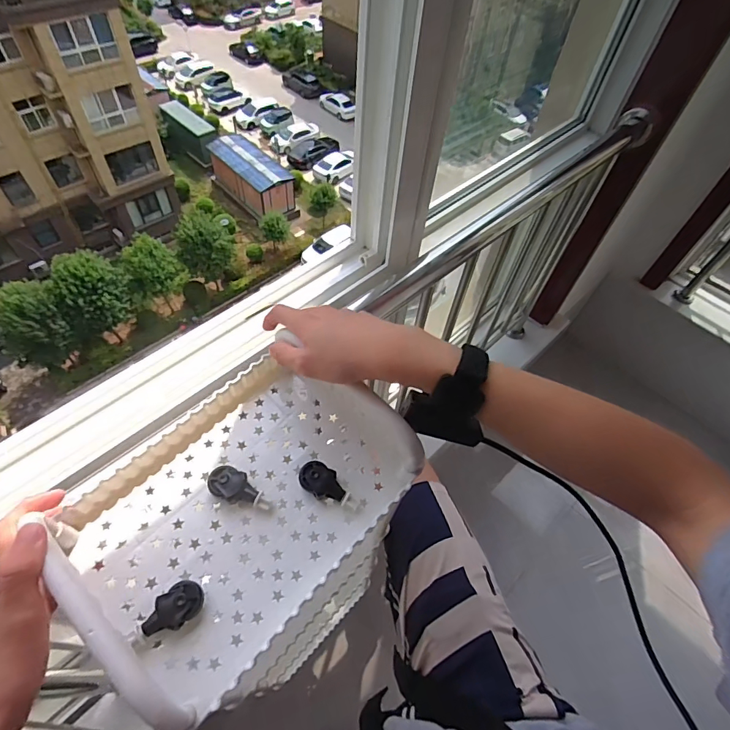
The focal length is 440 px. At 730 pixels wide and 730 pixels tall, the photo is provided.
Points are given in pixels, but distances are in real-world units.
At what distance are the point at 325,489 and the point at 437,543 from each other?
0.249 m

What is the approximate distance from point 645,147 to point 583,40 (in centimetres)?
28.5

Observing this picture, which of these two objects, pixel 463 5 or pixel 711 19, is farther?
pixel 711 19

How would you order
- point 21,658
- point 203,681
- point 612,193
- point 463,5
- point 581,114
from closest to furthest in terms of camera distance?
point 21,658 → point 203,681 → point 463,5 → point 581,114 → point 612,193

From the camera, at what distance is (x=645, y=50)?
932mm

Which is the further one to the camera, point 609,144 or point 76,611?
point 609,144

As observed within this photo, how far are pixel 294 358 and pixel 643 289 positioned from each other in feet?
6.088

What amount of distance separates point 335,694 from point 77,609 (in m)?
1.298

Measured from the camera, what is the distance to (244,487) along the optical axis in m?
0.407

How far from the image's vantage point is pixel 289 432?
45.0cm

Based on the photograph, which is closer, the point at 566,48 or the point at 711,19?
the point at 711,19

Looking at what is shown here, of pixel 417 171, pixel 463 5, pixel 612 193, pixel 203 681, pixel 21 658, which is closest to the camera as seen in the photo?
pixel 21 658

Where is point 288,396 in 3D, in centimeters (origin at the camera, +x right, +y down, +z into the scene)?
(-8.1, 3.4, 47.0)

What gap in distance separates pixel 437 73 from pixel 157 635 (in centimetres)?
61.2

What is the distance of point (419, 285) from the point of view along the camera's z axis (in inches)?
26.22

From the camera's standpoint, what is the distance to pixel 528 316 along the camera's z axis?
1.489 meters

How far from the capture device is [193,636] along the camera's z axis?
35.3cm

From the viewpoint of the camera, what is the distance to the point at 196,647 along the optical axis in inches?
13.74

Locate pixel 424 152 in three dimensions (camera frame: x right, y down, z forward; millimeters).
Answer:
(77, -276, 572)

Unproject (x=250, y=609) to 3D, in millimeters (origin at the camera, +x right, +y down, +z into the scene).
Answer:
(-95, 203, 366)

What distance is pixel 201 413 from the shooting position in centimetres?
43.1

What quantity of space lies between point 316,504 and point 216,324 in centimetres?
33.0

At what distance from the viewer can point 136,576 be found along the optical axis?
37.0 cm
